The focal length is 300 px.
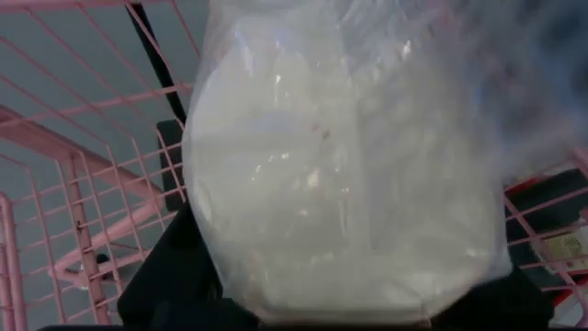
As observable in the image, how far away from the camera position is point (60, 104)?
0.97m

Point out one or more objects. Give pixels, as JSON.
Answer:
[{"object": "pack", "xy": [340, 184]}]
